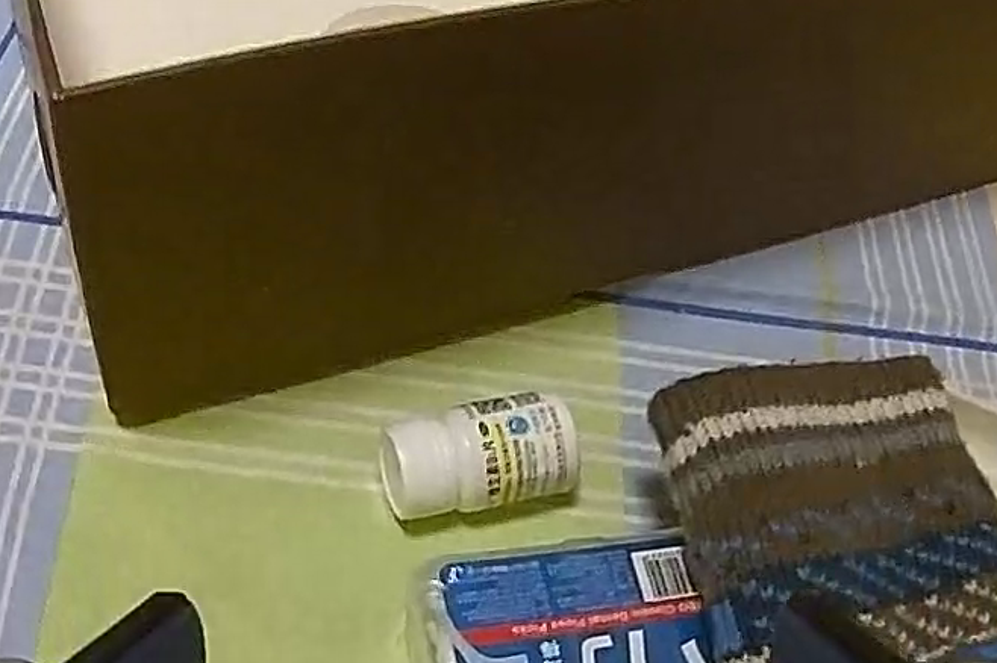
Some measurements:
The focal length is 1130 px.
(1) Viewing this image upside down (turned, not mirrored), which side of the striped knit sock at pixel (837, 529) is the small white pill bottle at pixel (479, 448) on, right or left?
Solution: right
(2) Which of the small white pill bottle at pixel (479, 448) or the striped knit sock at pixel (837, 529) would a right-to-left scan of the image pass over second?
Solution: the small white pill bottle
